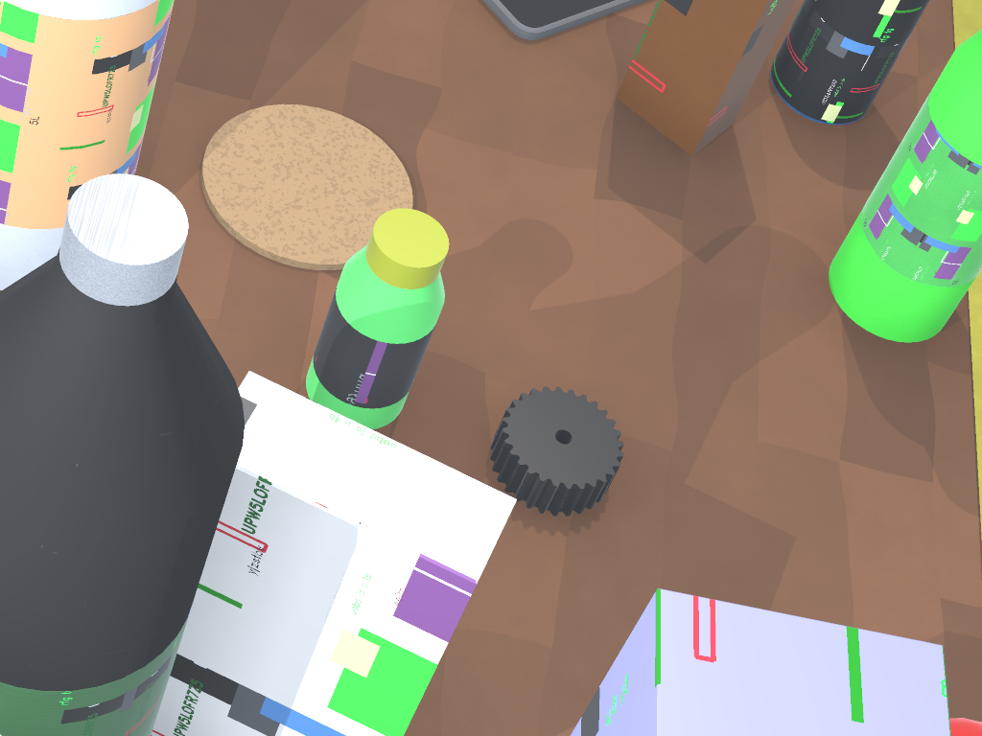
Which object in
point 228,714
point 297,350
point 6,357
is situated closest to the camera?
point 6,357

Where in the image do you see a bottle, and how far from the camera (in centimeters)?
(105, 466), 60.3 centimeters

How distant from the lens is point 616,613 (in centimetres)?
93.4

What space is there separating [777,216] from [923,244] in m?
0.10

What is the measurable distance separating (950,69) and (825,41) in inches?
5.44

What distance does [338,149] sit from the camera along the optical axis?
1047 millimetres

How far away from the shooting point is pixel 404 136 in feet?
3.51

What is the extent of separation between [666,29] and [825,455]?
21.5 cm

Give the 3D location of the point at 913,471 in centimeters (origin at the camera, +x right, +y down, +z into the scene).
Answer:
(18.5, 4.5, 102.5)

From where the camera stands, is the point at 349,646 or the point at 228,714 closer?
the point at 349,646

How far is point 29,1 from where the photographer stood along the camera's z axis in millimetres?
831

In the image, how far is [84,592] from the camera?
63.1cm

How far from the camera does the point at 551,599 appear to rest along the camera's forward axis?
3.052 feet

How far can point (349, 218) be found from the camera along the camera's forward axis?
1023mm

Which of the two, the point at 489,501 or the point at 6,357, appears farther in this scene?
the point at 489,501

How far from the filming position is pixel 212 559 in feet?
2.47

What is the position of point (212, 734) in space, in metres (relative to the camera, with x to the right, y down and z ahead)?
(-0.098, 0.129, 0.825)

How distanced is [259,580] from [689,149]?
43.3 cm
